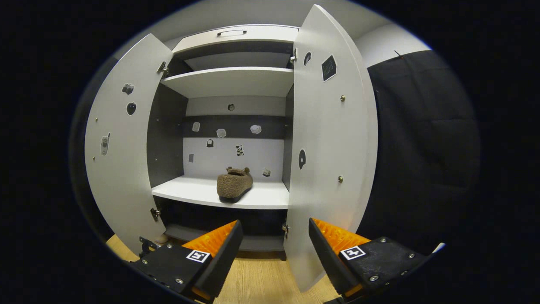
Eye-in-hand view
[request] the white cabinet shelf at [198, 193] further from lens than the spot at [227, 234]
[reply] Yes.
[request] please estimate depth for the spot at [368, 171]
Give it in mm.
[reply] That's 98 mm.
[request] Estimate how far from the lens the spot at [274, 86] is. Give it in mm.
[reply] 522 mm.
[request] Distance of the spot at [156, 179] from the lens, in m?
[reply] Estimated at 0.394 m.
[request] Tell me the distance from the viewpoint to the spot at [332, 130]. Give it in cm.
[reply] Roughly 15.9 cm from the viewpoint.
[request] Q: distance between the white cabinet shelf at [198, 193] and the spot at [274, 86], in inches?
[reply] About 21.6 in, straight-line.
